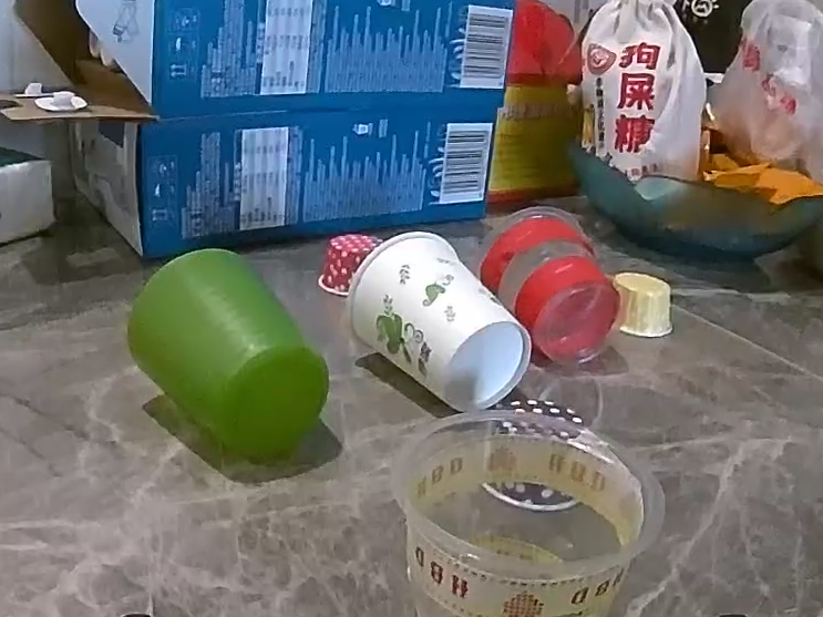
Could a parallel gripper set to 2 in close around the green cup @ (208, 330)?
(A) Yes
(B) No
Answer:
B
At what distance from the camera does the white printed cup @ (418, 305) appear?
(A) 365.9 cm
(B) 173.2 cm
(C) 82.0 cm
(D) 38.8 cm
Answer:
D
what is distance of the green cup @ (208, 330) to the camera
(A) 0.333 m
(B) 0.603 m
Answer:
A
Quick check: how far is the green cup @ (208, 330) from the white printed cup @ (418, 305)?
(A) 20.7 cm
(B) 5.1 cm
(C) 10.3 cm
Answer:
C
